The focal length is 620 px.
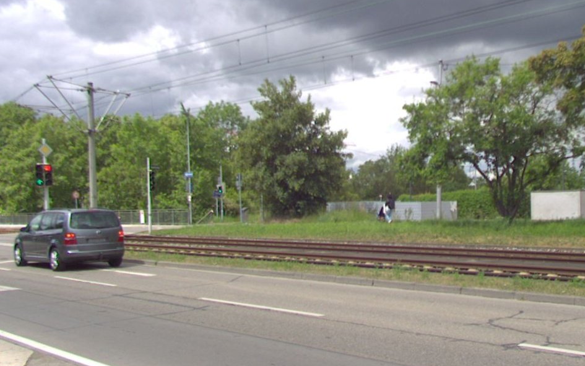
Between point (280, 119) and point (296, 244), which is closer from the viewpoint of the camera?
point (296, 244)

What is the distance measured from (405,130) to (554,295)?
58.8ft

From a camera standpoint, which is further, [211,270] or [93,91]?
[93,91]

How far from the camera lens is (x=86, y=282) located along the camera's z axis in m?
14.4

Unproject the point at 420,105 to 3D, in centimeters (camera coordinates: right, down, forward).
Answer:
(556, -327, 2647)

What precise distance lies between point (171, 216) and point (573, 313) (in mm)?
48417

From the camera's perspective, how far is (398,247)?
21544mm

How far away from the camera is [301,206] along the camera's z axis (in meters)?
39.7

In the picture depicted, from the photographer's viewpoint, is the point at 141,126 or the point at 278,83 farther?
the point at 141,126

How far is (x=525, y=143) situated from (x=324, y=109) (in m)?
20.5

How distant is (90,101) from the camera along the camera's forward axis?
31.5 m

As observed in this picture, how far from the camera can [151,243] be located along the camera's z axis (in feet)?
98.3

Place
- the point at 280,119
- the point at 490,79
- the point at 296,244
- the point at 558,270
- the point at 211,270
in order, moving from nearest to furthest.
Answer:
the point at 558,270 < the point at 211,270 < the point at 490,79 < the point at 296,244 < the point at 280,119

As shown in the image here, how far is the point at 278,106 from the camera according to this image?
1664 inches

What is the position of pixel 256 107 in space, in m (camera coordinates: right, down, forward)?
(-2.30, -4.90, 42.12)

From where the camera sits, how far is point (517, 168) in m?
23.3

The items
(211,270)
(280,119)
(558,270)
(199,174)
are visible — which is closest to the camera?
(558,270)

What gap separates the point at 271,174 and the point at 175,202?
54.3 ft

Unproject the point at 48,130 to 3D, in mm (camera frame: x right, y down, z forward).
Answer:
(-30347, -6274, 82430)

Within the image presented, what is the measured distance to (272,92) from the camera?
42510mm

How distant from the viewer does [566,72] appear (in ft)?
64.5

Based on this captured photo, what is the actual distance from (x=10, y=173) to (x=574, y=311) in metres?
81.1

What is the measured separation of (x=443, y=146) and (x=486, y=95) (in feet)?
8.75
